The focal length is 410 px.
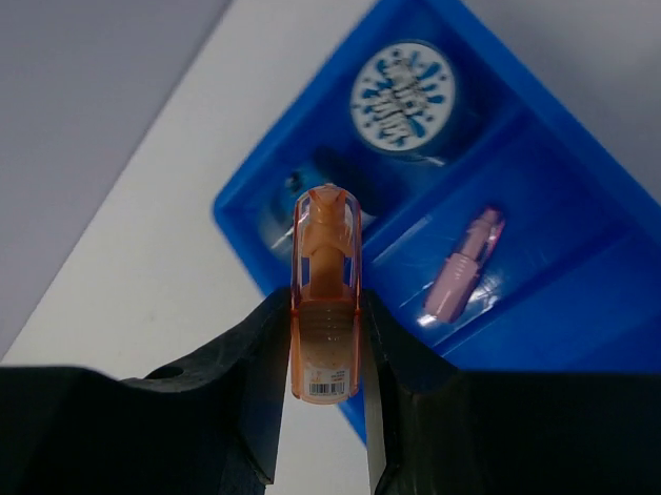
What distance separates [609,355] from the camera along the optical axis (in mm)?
250

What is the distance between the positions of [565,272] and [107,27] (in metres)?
0.39

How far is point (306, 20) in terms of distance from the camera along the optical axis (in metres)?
0.34

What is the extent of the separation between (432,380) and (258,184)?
23.1 centimetres

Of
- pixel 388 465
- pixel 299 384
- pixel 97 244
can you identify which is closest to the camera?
pixel 388 465

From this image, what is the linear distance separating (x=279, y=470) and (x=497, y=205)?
0.31m

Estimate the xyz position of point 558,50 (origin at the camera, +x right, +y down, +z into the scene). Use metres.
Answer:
(0.143, -0.124, 0.252)

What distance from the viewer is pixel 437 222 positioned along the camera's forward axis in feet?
0.96

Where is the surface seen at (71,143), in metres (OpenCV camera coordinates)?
(-0.249, -0.100, 0.398)

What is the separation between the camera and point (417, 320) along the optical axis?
12.09 inches

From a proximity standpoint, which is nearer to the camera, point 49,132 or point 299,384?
point 299,384

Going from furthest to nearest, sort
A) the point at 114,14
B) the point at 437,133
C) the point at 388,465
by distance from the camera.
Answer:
the point at 114,14 → the point at 437,133 → the point at 388,465

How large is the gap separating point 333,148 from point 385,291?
11.5 cm

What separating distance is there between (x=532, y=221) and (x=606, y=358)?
97mm

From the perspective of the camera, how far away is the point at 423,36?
22.2 centimetres

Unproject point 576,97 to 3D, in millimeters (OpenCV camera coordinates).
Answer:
(153, -94, 250)

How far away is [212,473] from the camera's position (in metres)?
0.06

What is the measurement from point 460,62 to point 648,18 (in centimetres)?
12.0

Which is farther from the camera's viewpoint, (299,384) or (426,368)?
(299,384)

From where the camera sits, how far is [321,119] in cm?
25.8

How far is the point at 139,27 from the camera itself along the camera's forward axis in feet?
1.13

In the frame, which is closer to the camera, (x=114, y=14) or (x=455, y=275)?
(x=455, y=275)

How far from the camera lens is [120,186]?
47.1 cm
